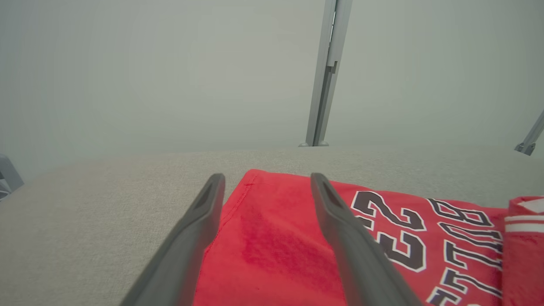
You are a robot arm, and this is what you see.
Work out which of the spot at pixel 214,185 and the spot at pixel 265,127 is closer to the camera. Looking at the spot at pixel 214,185 and the spot at pixel 265,127, the camera sits closer to the spot at pixel 214,185.
Tell me the distance from the camera to the spot at pixel 29,163. Seen from the camera, the spot at pixel 29,163 lies at a depth of 24.3 in.
How far away does the spot at pixel 129,104 sit from the point where this was shot? The spot at pixel 129,104 sits 23.4 in from the camera.
depth from camera for the spot at pixel 53,119 The camera sees the spot at pixel 53,119 at a depth of 22.5 in.
Checking: how far is the spot at pixel 89,16 from my camera right now? The spot at pixel 89,16 lies at roughly 19.3 in from the camera.
